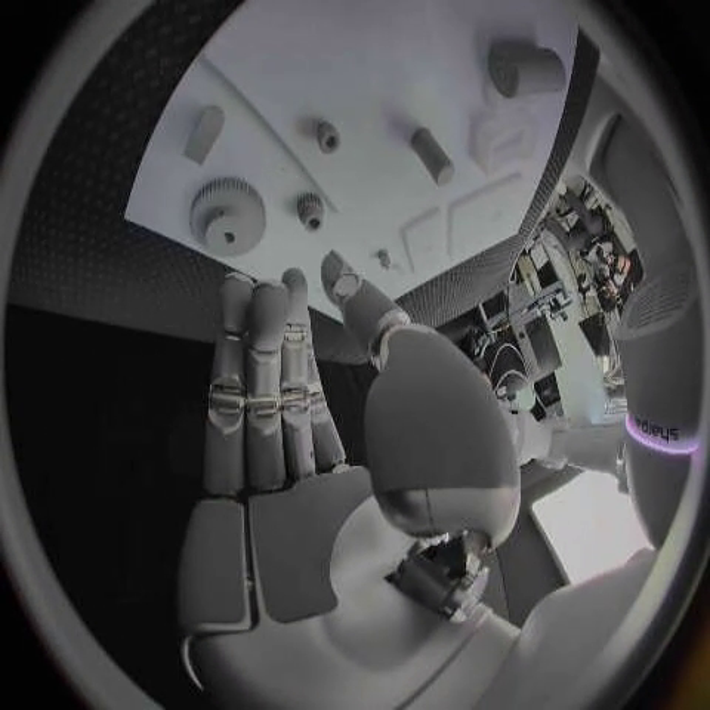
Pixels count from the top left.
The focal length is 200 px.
measured depth of the surface at (354, 138): 10 cm
camera proximity the surface at (411, 244) vs the surface at (178, 249): the surface at (178, 249)
nearest to cam (the surface at (252, 231)|the surface at (503, 221)): the surface at (252, 231)
nearest to cam (the surface at (194, 225)|the surface at (419, 253)): the surface at (194, 225)
